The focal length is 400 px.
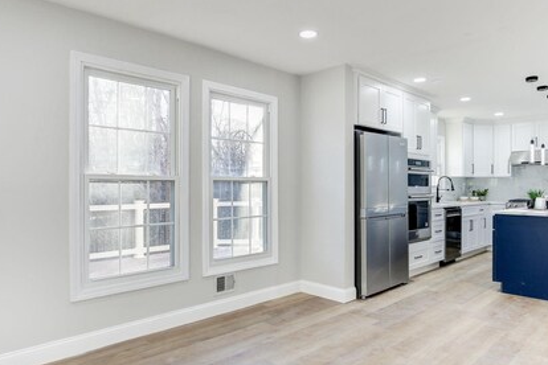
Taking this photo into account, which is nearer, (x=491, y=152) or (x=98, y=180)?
(x=98, y=180)

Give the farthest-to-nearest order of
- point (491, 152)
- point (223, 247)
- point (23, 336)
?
point (491, 152) → point (223, 247) → point (23, 336)

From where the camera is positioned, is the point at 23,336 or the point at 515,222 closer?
the point at 23,336

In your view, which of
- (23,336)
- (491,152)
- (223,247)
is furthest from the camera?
(491,152)

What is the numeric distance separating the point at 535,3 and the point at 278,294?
351 centimetres

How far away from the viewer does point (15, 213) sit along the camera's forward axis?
2.81 meters

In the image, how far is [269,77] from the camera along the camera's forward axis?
4423mm

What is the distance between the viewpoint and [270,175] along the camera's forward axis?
4413mm

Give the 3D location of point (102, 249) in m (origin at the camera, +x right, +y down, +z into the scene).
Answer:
(-1.33, 0.52, 3.24)

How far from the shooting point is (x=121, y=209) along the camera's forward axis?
3338mm

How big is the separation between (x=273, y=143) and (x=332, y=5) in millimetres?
1814

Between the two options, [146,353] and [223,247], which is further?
[223,247]

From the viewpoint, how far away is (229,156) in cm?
412

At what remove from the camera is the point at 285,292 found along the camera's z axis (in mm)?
4506

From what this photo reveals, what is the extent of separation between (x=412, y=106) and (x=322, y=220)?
2.15 meters

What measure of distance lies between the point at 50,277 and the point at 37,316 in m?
0.27

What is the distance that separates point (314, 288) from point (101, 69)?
3054mm

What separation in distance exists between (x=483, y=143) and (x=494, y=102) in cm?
180

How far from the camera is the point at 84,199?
3085mm

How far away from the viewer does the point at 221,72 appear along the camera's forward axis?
13.1 feet

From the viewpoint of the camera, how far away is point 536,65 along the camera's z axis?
412cm

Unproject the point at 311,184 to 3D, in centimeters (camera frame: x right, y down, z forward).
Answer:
(44, 2, 461)

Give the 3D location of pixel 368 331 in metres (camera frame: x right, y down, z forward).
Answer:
(0.81, 1.27, 3.39)
